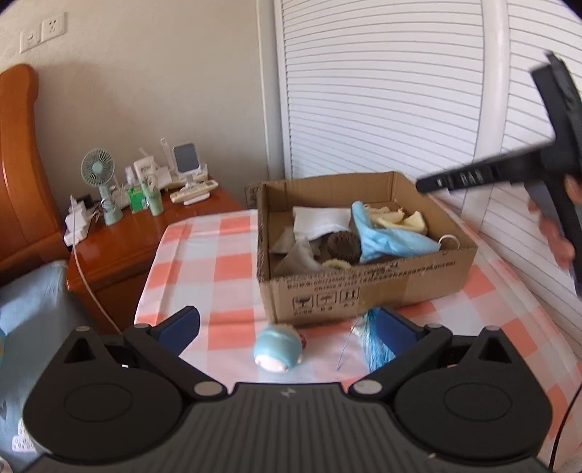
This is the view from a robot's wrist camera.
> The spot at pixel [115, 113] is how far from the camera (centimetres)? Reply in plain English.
The estimated depth of the spot at pixel [115, 113] from the camera is 66.8 centimetres.
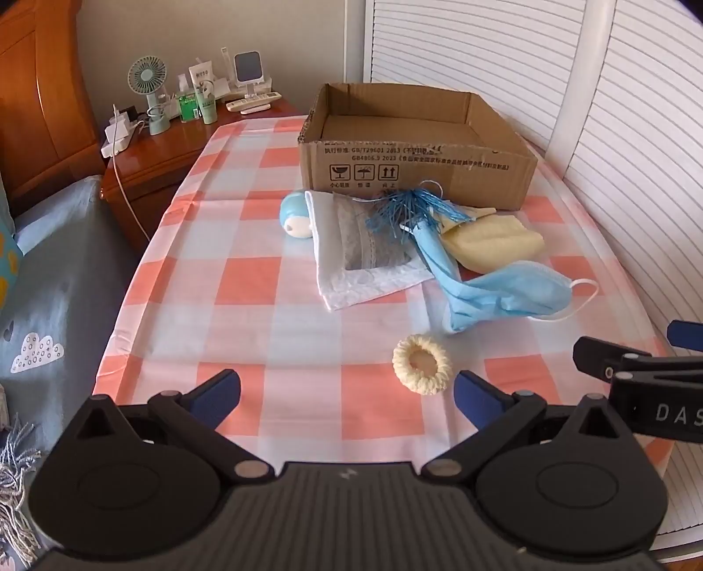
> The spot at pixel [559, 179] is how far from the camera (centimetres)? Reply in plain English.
The estimated depth of the spot at pixel [559, 179] from the camera is 41.7 centimetres.
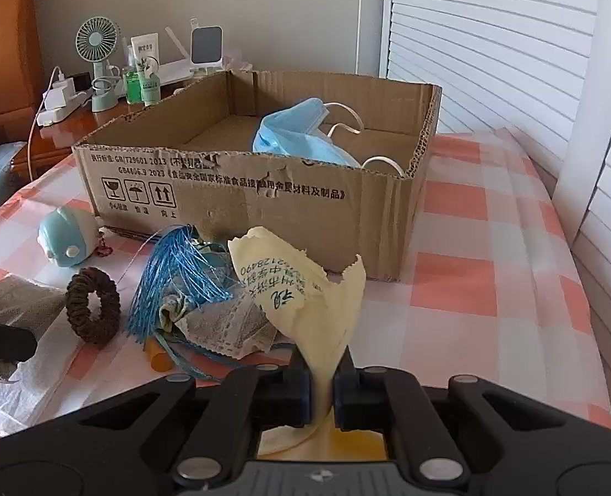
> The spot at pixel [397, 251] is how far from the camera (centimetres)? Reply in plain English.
The estimated depth of the spot at pixel [397, 251] from the camera is 23.9 centimetres.
